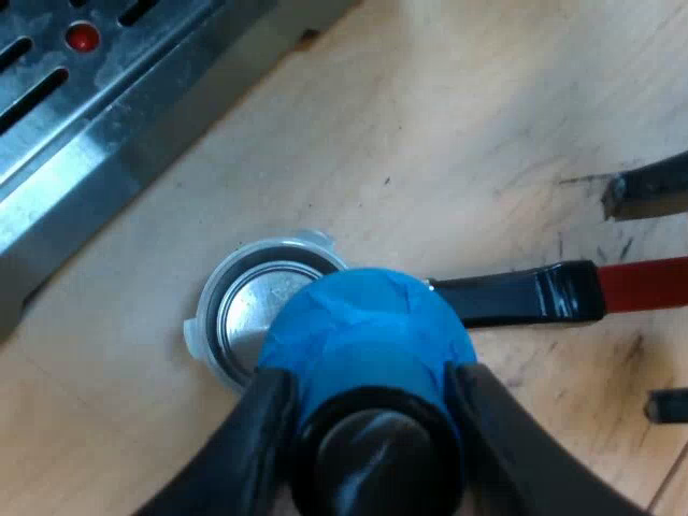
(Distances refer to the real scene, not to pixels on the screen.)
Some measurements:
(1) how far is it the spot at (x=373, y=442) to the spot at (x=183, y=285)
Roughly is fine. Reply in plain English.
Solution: Close to 18 centimeters.
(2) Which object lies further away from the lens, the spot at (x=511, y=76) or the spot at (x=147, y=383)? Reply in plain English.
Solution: The spot at (x=511, y=76), I'd say.
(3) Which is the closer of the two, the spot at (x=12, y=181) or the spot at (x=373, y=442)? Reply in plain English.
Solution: That's the spot at (x=373, y=442).
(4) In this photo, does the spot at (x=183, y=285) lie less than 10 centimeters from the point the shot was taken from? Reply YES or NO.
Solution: NO
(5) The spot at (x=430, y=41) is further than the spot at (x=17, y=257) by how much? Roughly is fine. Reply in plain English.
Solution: Close to 11 centimeters.
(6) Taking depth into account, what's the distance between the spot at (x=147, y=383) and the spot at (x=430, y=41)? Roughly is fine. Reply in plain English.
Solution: Roughly 20 centimeters in a straight line.
